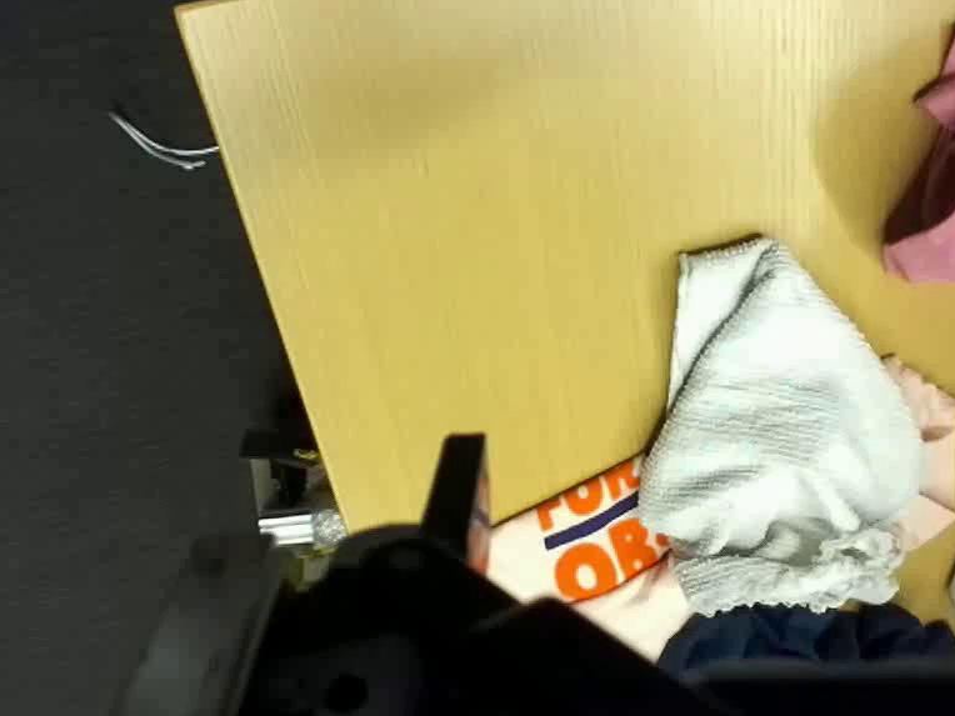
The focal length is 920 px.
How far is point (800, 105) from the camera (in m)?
0.554
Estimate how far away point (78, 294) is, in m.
1.239
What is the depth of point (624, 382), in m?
0.610
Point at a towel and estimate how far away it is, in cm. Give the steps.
Pixel: (781, 466)
Endpoints: (757, 602), (815, 284)
Size in the image = sqrt((815 - 757)**2 + (602 - 284)**2) = 323 px
Real size ~ 22.7 cm
Depth = focal length * real size / size in the image = 920 * 22.7 / 323 = 64.7 cm
